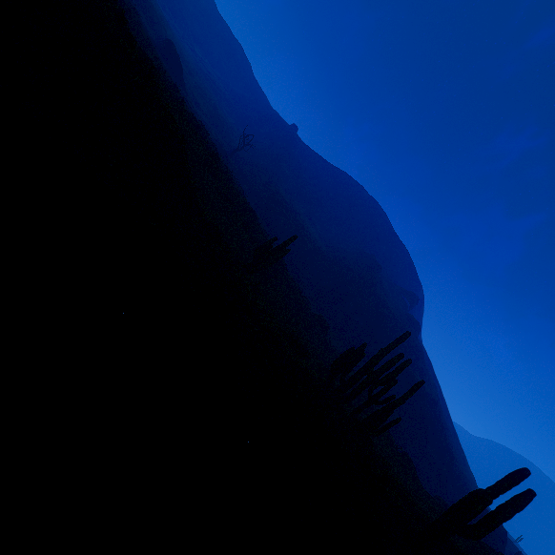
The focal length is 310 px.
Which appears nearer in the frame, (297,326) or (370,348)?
(297,326)

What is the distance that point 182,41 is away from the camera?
246ft

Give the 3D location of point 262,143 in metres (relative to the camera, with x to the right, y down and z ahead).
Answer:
(-3.60, -33.19, 75.27)

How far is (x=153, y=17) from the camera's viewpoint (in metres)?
46.7

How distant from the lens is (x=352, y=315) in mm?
49911

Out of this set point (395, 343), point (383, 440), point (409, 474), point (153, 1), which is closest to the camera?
point (395, 343)

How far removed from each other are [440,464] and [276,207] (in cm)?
4520

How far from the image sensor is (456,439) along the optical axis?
6091 cm

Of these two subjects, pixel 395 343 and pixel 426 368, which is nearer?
pixel 395 343

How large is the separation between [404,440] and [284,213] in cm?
4004

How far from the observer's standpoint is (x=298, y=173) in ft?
254

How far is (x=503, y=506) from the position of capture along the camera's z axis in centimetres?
782

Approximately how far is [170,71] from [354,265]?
44.8 m

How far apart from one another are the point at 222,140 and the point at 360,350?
5616cm

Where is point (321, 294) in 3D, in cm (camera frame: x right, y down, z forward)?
(719, 270, 4938)

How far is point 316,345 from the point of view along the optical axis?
1149 inches

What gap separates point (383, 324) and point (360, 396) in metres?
26.8

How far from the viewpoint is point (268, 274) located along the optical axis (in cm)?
2782

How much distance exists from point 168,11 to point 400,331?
9218 cm

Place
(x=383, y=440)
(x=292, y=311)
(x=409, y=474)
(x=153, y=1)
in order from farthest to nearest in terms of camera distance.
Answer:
(x=153, y=1)
(x=292, y=311)
(x=383, y=440)
(x=409, y=474)

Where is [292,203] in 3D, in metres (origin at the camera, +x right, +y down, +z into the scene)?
(3.15, -15.50, 63.99)

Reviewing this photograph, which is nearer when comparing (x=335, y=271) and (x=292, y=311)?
(x=292, y=311)

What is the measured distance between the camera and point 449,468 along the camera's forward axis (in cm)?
4201
